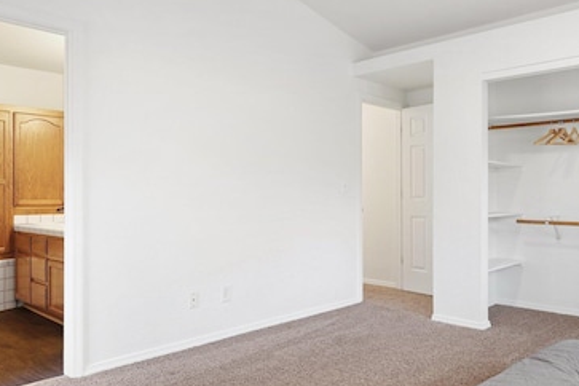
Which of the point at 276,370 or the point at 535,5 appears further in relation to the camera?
the point at 535,5

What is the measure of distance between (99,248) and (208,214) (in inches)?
32.1

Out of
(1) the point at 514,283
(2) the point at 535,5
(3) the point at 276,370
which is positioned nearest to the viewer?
(3) the point at 276,370

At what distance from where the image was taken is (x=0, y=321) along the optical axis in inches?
182

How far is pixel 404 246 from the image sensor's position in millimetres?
5624

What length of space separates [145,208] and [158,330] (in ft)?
2.81

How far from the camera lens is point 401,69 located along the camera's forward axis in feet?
15.2

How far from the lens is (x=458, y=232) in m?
4.07

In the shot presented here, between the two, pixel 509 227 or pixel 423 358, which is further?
pixel 509 227

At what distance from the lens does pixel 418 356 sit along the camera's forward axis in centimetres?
331

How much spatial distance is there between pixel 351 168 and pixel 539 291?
2.16m

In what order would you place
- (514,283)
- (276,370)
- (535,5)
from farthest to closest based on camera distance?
(514,283)
(535,5)
(276,370)

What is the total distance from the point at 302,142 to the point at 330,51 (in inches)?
38.3

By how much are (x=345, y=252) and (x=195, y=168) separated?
6.03 ft

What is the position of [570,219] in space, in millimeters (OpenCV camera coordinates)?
(2565, 241, 4312)

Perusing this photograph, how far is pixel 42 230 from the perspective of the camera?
430 cm

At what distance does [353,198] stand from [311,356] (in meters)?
1.92

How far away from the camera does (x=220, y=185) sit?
3.87 meters

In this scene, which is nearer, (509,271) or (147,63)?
(147,63)

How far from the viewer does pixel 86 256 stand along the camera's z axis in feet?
10.5

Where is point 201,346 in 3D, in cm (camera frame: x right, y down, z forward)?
(-62, 112, 367)

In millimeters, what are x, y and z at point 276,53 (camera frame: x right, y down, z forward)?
(-92, -1182, 4285)

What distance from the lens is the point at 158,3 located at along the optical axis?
11.7 ft
